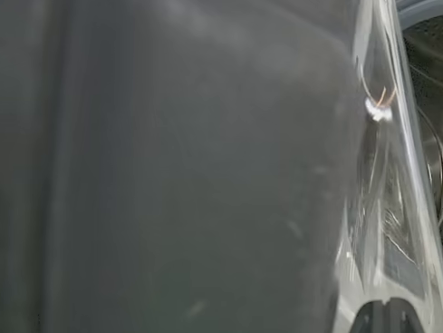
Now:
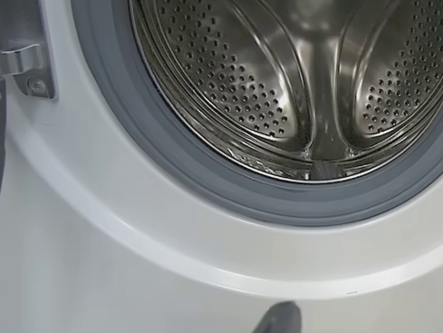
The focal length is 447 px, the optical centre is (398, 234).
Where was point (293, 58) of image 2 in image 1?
[438, 161]
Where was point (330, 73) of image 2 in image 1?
out of view
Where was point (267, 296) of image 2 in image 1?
out of view
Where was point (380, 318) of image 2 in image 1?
out of view
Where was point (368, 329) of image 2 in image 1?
out of view
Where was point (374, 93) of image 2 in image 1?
out of view
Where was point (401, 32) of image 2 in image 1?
out of view
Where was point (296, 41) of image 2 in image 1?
out of view
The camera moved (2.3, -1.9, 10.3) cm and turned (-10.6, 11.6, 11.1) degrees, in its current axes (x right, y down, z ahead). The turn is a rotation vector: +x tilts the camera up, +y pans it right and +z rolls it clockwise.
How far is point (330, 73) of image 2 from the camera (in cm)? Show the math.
In image 1: out of view, so can't triangulate
Depth ≈ 64.1 cm
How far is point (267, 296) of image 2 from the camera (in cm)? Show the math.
In image 1: out of view, so can't triangulate
Depth ≈ 44.5 cm
